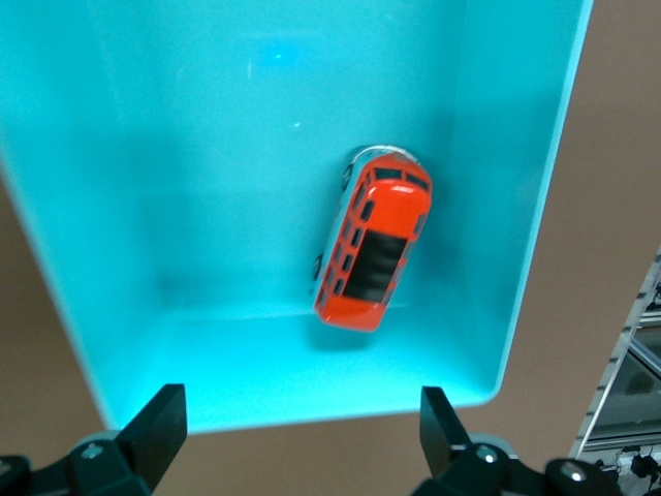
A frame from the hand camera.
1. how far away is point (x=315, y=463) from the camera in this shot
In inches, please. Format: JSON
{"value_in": 16.7}
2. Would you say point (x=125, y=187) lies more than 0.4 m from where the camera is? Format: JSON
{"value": false}
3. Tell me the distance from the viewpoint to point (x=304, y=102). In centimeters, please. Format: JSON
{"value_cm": 25.6}
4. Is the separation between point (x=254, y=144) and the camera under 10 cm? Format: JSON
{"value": false}
